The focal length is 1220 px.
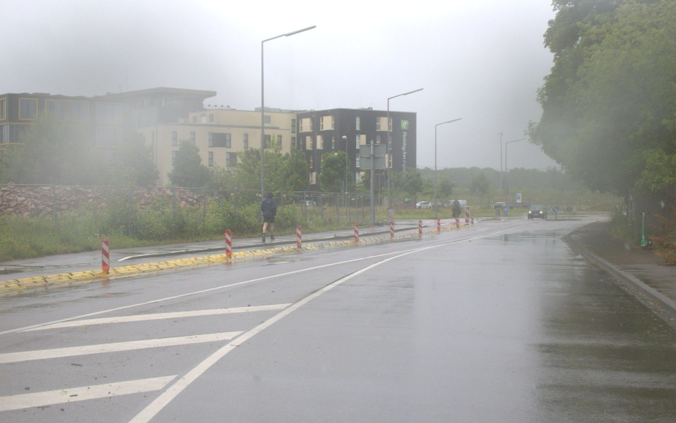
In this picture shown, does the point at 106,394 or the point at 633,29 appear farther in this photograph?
the point at 633,29

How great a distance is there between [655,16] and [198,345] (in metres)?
32.8

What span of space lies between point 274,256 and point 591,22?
1417cm

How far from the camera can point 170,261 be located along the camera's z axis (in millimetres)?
28833

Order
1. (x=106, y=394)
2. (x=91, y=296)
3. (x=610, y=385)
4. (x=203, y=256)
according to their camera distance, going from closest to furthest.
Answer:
(x=106, y=394)
(x=610, y=385)
(x=91, y=296)
(x=203, y=256)

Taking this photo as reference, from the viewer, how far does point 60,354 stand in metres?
11.5

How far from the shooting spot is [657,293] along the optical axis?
2043 centimetres

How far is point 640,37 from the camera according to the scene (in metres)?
38.5

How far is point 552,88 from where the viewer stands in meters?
49.1

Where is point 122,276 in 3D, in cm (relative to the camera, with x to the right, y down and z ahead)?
(-436, 130, 2479)

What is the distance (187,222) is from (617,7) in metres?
18.8

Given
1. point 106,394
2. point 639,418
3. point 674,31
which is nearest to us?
point 639,418

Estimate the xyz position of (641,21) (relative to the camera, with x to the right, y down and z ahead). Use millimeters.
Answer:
(10189, -6325, 41140)

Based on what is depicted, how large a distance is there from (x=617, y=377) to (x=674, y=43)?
28289 millimetres

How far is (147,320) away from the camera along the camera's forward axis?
582 inches

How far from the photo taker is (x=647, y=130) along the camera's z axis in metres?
40.0

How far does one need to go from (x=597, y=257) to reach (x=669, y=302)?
55.2 feet

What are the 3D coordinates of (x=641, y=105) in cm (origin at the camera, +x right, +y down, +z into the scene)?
(958, -332, 3873)

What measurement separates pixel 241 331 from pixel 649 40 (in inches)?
1079

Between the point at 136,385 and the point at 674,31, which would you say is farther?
the point at 674,31

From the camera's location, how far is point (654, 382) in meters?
10.6

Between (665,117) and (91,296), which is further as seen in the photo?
(665,117)

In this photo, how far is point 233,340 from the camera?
1302cm
